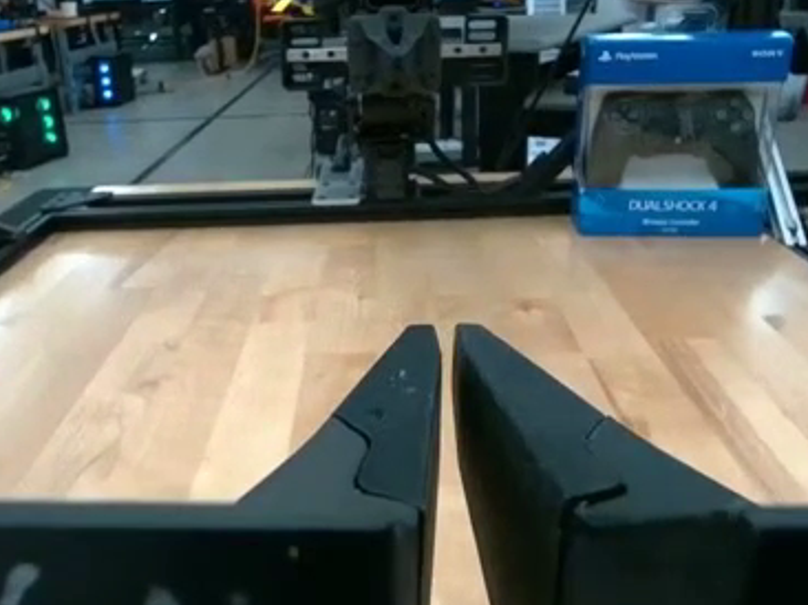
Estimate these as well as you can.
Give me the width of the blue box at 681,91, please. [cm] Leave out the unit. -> 17.2
